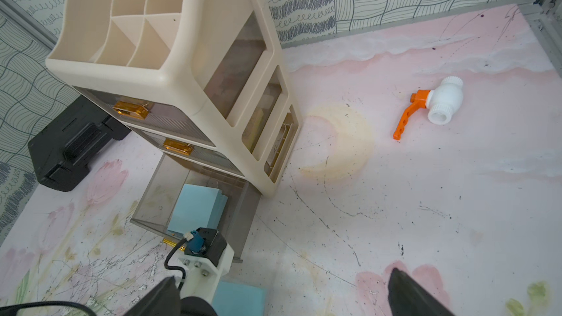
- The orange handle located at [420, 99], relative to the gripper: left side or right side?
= right
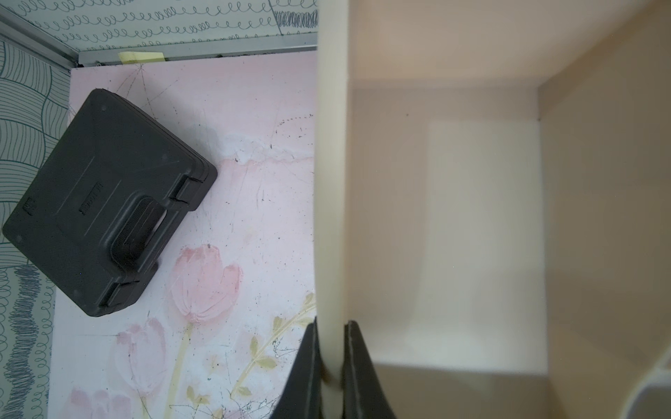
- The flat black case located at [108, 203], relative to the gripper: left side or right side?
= left
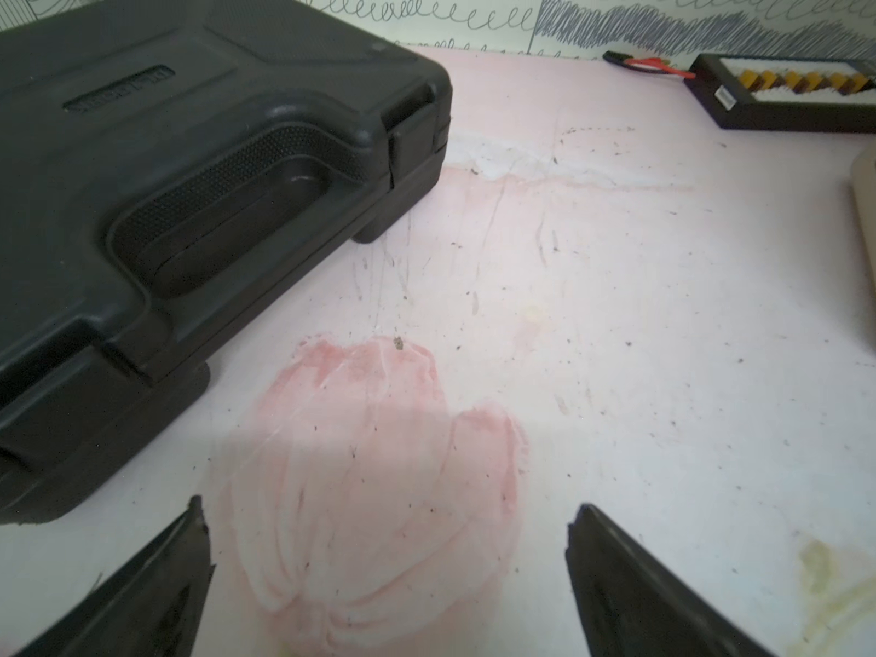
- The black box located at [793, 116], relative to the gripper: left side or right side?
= right
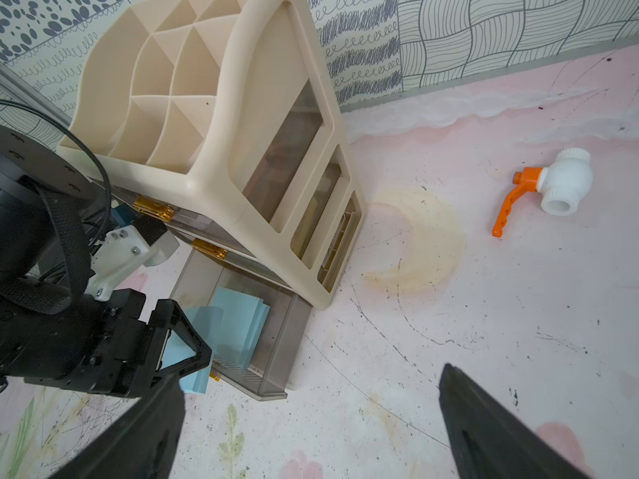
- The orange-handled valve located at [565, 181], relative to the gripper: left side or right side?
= right
